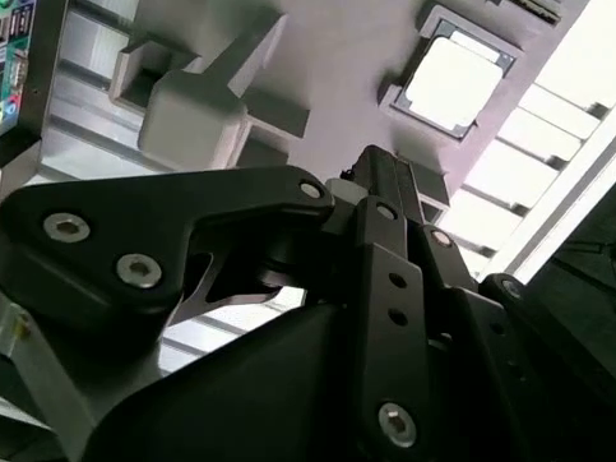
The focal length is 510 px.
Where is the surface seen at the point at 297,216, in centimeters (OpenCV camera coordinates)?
(-0.2, -0.3, 11.0)

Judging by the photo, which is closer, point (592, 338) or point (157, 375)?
point (157, 375)

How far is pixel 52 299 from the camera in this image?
74mm

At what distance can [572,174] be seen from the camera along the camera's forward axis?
314mm

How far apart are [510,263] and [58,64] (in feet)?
1.069

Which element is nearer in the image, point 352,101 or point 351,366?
point 351,366

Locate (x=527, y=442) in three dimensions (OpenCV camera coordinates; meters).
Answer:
(0.031, 0.029, 0.069)

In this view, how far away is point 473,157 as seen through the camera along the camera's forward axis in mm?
310

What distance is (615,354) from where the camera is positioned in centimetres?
149.8

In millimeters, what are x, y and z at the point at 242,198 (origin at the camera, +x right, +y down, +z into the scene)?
(-13, -7, 104)

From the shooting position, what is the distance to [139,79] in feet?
0.928

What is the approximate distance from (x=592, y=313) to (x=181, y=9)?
148.9cm

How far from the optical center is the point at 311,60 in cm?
28.5

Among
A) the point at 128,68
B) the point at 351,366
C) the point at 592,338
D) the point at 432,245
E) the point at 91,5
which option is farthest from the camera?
the point at 592,338

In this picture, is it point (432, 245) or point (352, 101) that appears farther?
point (352, 101)

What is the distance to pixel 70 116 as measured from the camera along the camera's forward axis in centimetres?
32.8

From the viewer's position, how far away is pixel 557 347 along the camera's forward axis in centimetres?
10.3

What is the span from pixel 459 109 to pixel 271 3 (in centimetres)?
11.9

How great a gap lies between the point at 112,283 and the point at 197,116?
0.325ft

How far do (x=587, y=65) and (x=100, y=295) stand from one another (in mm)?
297

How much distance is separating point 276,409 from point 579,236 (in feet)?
4.629

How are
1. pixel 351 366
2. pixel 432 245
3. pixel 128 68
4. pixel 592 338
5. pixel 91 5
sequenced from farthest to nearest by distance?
pixel 592 338 > pixel 91 5 > pixel 128 68 > pixel 432 245 > pixel 351 366

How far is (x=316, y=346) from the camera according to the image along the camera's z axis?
0.082m
